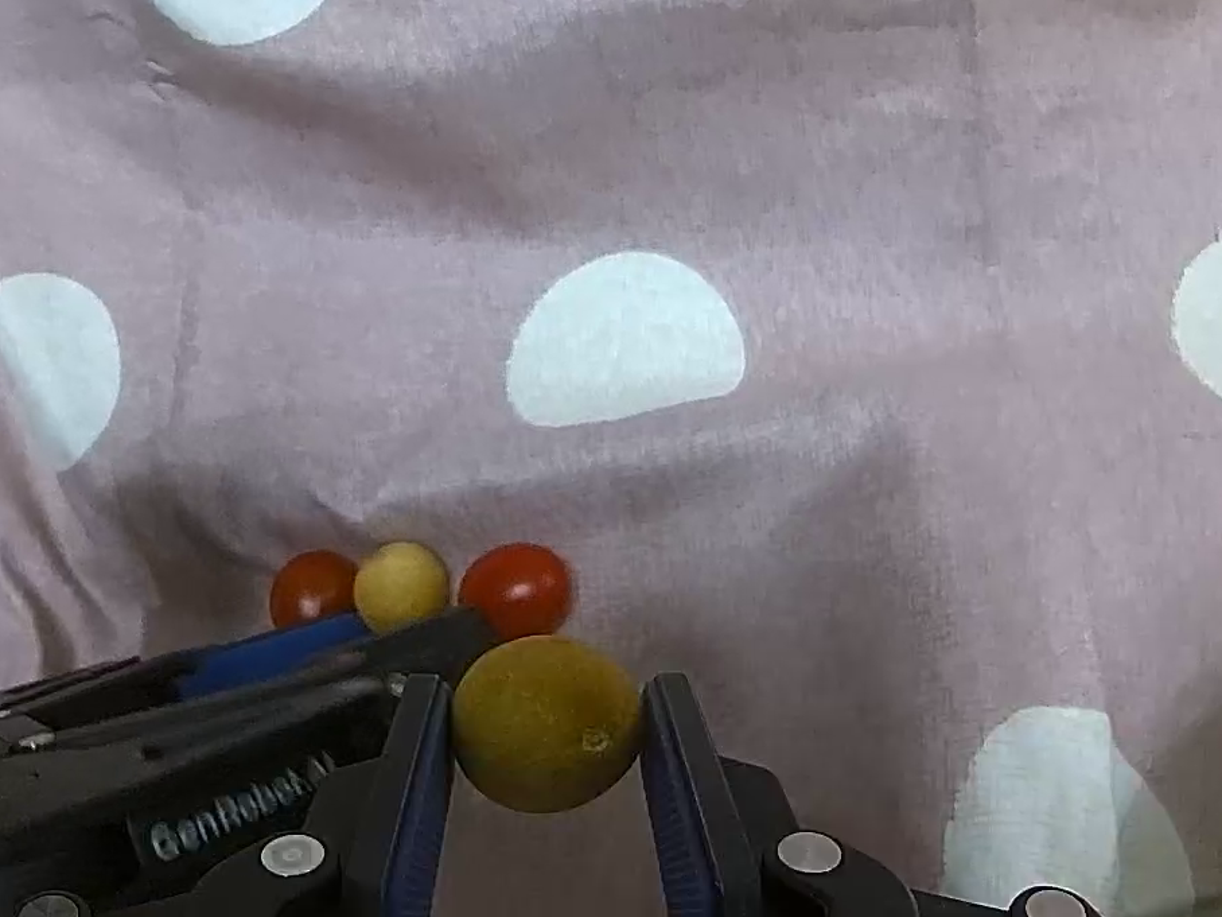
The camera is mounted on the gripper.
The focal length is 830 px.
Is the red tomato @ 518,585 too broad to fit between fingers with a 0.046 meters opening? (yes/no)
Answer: no
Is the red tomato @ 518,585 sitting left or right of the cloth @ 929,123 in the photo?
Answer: left
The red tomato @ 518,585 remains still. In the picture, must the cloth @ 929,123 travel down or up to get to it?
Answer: down
